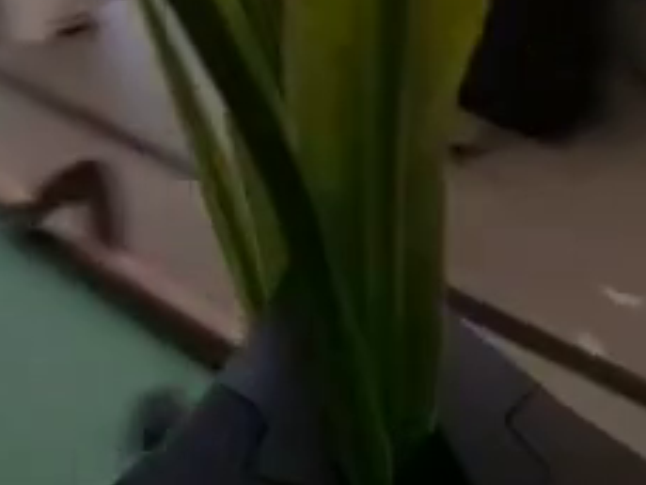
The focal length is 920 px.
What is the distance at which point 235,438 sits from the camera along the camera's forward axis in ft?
0.221

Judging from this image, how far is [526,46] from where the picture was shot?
2566 mm

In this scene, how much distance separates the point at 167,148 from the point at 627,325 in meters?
1.267

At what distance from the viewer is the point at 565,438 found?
0.069 meters

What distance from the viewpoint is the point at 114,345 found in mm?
614

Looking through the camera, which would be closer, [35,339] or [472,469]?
[472,469]

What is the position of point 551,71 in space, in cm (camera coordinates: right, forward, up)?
(63.2, 255.8, 47.6)

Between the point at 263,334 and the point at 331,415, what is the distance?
0.016 m

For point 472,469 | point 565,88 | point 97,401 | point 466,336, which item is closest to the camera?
point 472,469

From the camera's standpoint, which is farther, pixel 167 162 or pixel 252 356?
pixel 167 162

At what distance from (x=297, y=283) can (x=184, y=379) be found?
517 millimetres

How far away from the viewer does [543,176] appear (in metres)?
2.441

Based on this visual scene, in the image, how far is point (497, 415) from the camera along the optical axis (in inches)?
2.85

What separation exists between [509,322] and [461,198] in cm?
46.0

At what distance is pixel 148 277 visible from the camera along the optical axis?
666 mm

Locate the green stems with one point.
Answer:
[348, 63]

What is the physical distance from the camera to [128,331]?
625 millimetres

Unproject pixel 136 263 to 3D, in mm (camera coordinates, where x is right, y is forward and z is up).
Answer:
(-140, 684, -15)
